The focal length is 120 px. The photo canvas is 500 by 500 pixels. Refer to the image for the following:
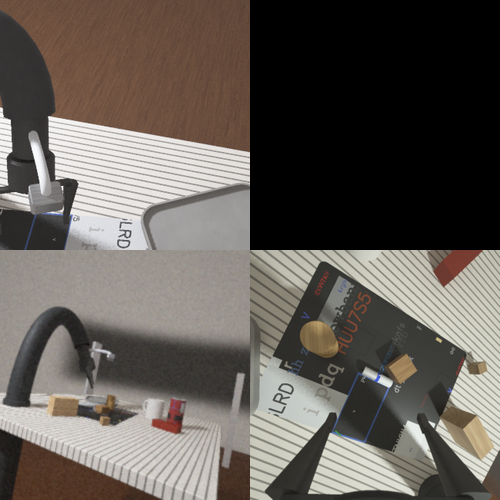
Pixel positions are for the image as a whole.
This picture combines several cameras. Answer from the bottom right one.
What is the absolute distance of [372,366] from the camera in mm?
245

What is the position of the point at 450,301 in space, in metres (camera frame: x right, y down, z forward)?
(0.182, -0.179, 0.279)

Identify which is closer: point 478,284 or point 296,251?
point 296,251

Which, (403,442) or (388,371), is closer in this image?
(388,371)

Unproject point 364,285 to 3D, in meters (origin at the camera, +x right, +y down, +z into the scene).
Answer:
(-0.021, -0.181, 0.233)

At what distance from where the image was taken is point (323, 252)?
21.4cm

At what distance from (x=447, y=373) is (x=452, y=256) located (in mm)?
249

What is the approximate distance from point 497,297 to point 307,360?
0.500 m

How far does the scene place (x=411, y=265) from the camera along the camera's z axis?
0.253m

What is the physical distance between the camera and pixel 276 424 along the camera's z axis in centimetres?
21.1

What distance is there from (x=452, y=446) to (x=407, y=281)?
0.417 meters

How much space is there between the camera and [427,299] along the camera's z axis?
26.6 cm

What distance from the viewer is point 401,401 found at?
10.38 inches

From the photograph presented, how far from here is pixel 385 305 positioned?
0.244 meters

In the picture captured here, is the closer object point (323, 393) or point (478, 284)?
point (323, 393)

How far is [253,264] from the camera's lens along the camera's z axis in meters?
0.191

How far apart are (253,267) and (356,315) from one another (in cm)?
17.9
